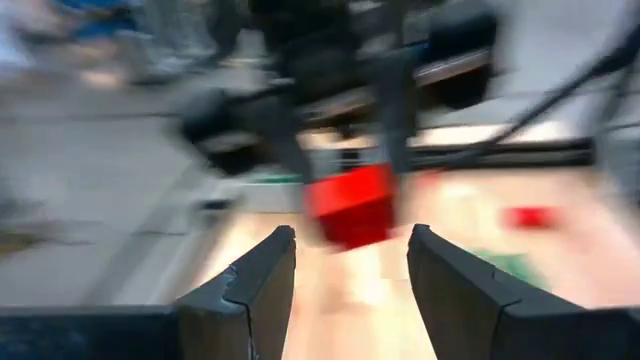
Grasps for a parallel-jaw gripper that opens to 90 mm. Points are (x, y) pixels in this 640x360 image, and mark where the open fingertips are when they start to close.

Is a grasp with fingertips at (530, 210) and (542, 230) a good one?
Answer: Yes

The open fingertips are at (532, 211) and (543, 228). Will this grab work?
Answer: Yes

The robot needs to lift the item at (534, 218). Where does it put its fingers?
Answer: [[507, 217], [560, 213]]

